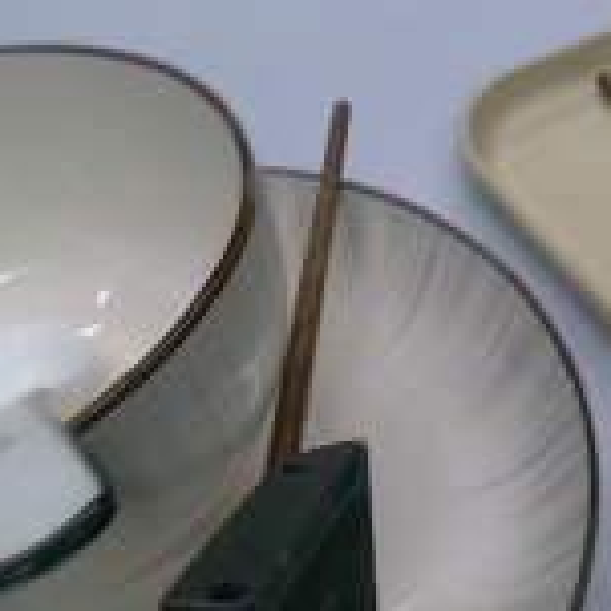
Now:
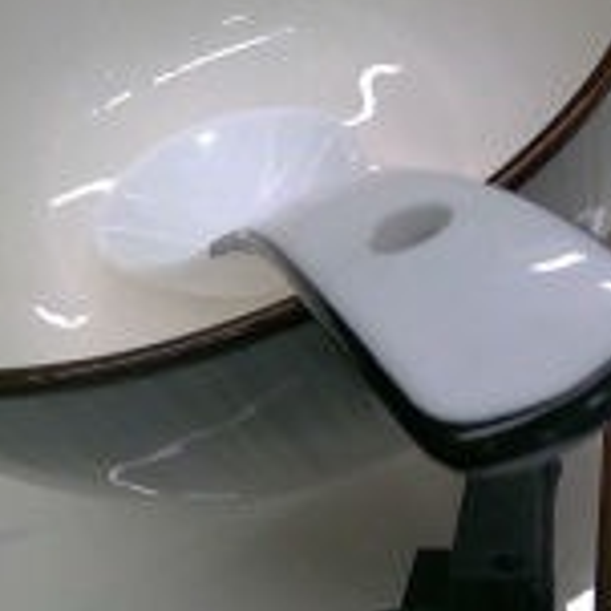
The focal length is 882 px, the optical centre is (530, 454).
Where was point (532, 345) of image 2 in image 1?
[16, 527]
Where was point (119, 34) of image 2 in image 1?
out of view
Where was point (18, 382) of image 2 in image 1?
out of view
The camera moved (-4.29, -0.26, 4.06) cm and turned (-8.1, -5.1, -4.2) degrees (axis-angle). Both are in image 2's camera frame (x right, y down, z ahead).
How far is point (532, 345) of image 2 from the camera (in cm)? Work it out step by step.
In image 1: (16, 527)
Lens distortion: small
Corrected for the turn = (16, 527) rotated by (8.1, 5.1, 4.2) degrees = (116, 368)
Shift in x = 116 - 532 = -416 px
Pixels from centre = 116 - 530 = -414 px
Depth = (focal length * move right - pixels from centre * move ahead) / shift = (882 * (-4.29) - (-414) * 4.06) / (-416) = (-3783.78 - (-1680.84)) / (-416) = -2102.94 / (-416) = 5.1 cm
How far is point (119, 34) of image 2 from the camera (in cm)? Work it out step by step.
In image 1: out of view, so can't triangulate
Depth by eye ~ 13.7 cm
